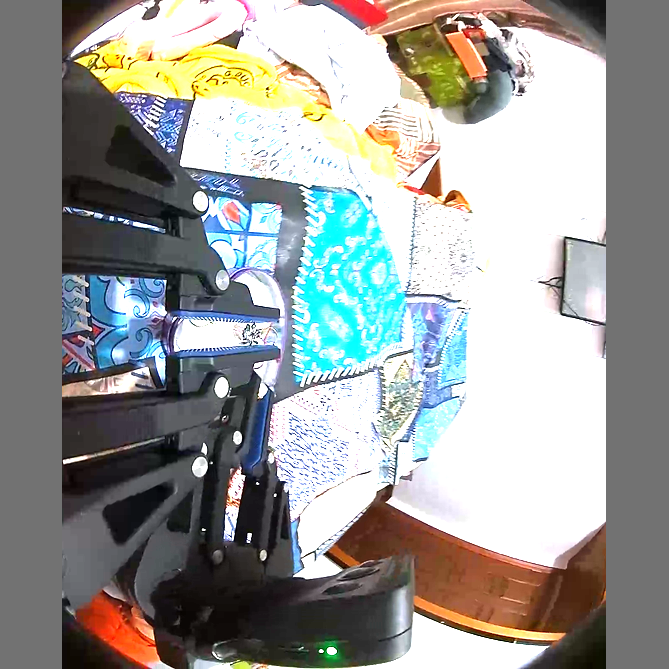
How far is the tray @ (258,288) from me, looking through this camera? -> roughly 20.4 cm
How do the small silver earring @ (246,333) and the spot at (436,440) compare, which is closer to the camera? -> the small silver earring @ (246,333)
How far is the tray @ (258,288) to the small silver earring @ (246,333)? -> roughly 3.8 cm
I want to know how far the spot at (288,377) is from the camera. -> roughly 27.0 cm
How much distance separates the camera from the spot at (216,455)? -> roughly 9.5 cm
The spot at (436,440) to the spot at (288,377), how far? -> roughly 68.4 cm
